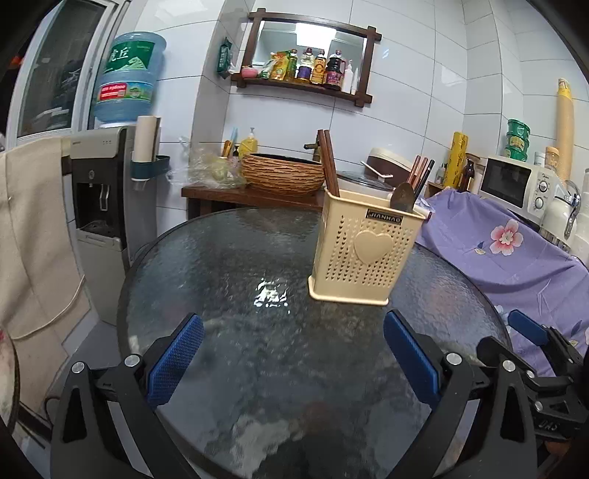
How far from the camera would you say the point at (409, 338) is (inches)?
3.2 inches.
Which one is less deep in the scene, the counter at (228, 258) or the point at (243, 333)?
The point at (243, 333).
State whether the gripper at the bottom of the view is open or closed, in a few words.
The gripper is open
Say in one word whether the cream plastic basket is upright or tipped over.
Upright
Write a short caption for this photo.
Cream utensil basket on a dark round table
